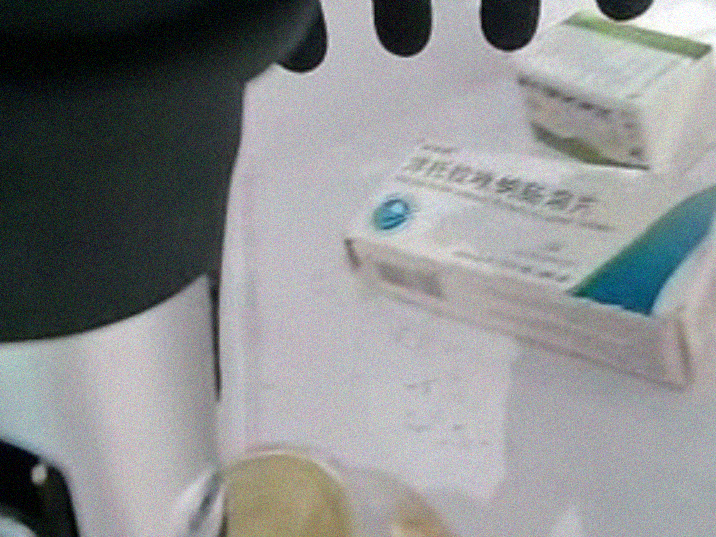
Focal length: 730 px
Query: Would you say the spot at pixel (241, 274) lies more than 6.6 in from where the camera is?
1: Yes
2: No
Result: 1
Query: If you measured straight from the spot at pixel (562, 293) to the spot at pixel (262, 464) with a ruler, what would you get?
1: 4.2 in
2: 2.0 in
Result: 1
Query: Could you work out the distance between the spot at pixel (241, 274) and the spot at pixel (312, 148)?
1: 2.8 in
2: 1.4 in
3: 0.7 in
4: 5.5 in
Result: 1
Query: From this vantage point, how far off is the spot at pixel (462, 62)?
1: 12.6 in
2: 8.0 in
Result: 1
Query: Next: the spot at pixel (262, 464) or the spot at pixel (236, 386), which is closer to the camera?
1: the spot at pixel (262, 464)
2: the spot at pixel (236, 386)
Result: 1
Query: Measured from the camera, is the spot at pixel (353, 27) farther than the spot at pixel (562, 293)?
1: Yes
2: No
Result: 1
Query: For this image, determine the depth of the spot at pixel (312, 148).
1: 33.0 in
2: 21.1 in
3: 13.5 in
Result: 3
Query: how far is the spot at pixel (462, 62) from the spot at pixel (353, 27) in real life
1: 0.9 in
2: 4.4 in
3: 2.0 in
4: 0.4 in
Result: 3
